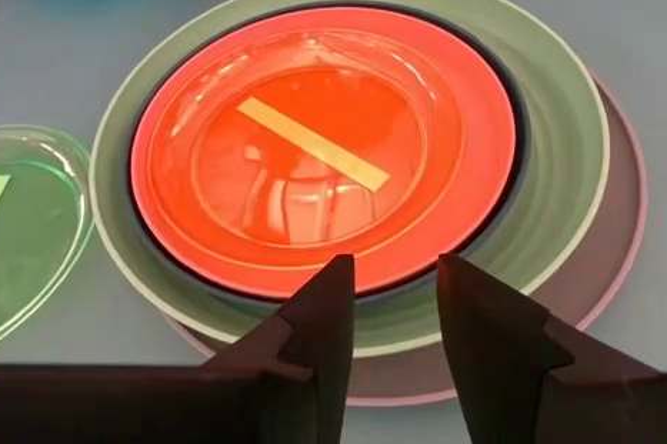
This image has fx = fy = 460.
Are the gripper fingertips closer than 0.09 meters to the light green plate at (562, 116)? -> No
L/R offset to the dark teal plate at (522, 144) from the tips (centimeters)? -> 6.8 centimeters right
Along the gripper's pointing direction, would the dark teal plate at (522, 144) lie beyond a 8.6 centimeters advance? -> Yes
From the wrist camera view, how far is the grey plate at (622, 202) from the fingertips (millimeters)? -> About 169 millimeters
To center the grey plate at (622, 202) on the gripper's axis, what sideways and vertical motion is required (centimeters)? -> 12.2 centimeters right; 2.6 centimeters down
